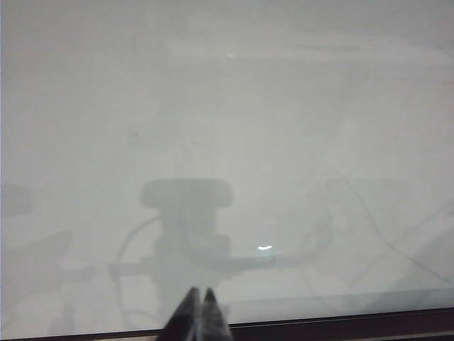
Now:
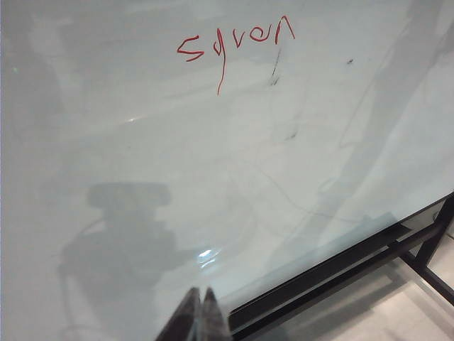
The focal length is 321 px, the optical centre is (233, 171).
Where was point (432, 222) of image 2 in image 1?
out of view
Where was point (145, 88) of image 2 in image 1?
out of view
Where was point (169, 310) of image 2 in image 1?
[241, 278]
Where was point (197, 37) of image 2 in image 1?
out of view
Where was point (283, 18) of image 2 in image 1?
out of view
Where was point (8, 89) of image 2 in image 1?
out of view
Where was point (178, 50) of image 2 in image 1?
out of view
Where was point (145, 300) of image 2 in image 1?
[221, 249]
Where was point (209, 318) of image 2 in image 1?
on the gripper
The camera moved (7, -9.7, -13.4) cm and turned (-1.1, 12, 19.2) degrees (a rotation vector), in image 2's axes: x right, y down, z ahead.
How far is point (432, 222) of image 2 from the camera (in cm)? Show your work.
Same point in image 1: out of view, so can't triangulate
Depth: about 93.7 cm
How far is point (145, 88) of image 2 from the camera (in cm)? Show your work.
Same point in image 1: out of view, so can't triangulate
Depth: about 30.0 cm
